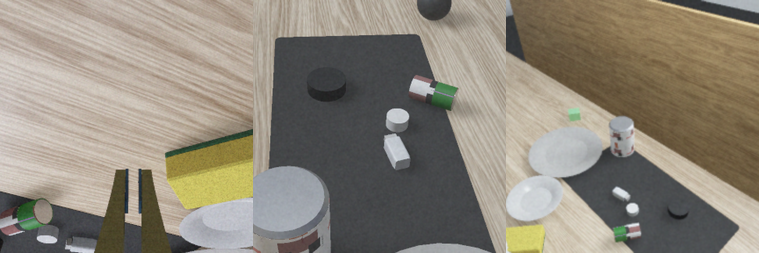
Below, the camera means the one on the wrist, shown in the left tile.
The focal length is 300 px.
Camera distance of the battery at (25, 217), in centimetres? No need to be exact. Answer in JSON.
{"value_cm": 35}
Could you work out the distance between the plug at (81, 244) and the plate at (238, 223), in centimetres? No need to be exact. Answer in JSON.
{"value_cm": 23}
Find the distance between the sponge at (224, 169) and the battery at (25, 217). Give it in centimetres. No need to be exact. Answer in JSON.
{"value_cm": 23}
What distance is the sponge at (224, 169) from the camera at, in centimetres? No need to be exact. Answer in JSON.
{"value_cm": 26}
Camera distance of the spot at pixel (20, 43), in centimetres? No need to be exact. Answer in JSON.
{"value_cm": 22}
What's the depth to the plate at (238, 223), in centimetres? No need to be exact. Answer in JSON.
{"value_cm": 40}
